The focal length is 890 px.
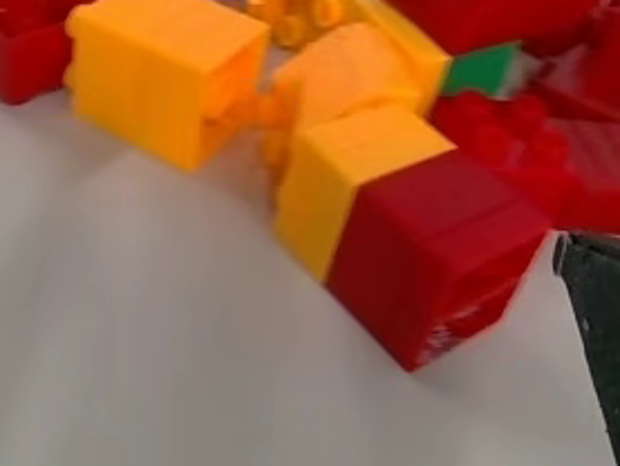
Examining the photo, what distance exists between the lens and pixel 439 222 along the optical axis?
18.0 cm

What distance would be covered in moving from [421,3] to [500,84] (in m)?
0.038

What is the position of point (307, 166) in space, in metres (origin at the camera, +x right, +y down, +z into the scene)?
(-0.001, -0.015, 0.196)

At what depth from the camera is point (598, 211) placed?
227 mm

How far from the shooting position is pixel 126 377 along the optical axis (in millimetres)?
174

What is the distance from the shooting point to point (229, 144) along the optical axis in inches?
9.27

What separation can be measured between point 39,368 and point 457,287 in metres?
0.084

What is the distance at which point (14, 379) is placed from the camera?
16.7cm

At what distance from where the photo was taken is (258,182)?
0.754ft

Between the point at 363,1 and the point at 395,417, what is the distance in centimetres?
11.6

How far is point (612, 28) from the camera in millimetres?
270

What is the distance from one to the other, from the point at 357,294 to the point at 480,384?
0.106 ft

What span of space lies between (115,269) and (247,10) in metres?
0.106

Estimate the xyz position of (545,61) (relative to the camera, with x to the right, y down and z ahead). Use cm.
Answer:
(7.1, -5.2, 27.6)

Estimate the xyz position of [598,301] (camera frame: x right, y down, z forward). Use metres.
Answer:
(0.031, 0.007, 0.100)

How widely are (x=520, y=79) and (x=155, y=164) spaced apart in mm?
121

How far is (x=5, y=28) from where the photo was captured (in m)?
0.231

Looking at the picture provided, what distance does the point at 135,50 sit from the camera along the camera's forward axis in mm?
210
